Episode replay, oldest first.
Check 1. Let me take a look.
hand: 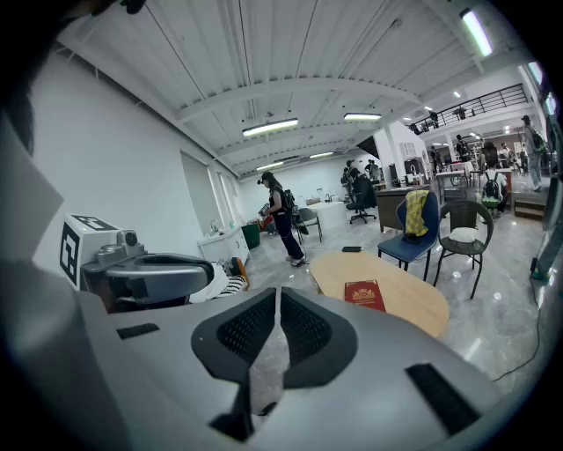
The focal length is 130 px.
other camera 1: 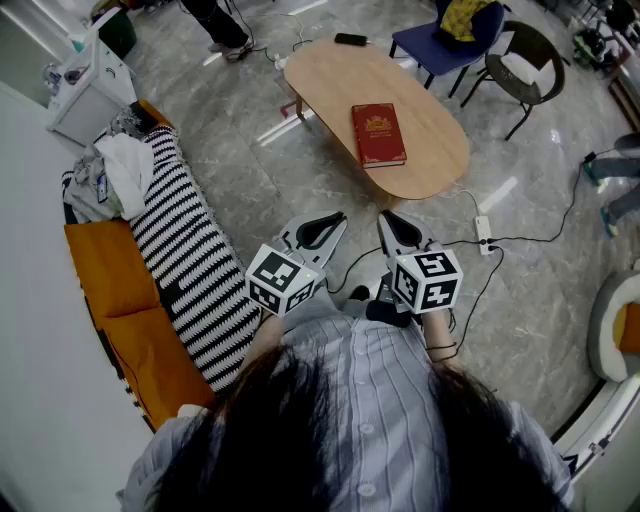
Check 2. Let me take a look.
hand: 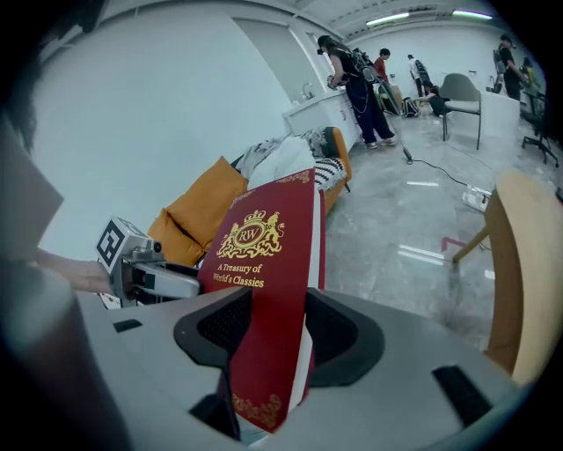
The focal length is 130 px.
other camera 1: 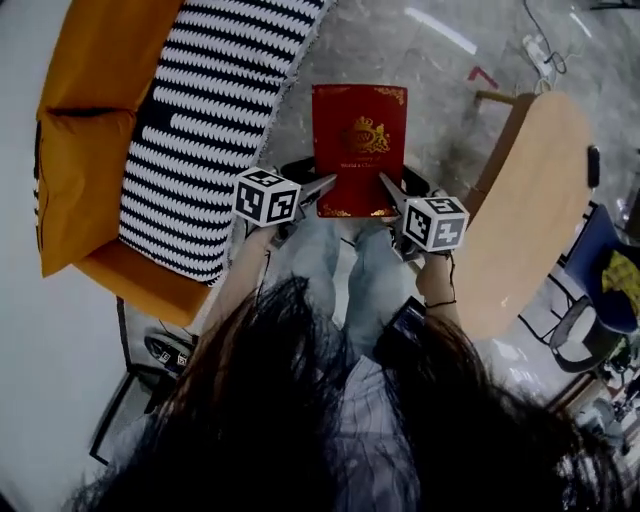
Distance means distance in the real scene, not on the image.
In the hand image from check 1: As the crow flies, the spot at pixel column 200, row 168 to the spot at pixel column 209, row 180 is 0.47 m.
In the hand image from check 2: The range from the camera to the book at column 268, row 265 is 0.11 m.
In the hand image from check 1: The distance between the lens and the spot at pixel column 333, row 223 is 3.24 m.
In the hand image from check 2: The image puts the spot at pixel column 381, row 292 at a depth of 0.47 m.
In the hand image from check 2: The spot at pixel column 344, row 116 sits 1.14 m from the camera.
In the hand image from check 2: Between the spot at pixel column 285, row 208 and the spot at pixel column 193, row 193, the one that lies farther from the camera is the spot at pixel column 193, row 193.
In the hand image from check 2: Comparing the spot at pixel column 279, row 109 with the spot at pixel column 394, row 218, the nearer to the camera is the spot at pixel column 394, row 218.
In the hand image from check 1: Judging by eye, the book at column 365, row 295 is 0.53 m from the camera.
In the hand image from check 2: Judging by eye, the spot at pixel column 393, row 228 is 0.63 m from the camera.
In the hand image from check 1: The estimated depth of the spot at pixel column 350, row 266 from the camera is 0.87 m.
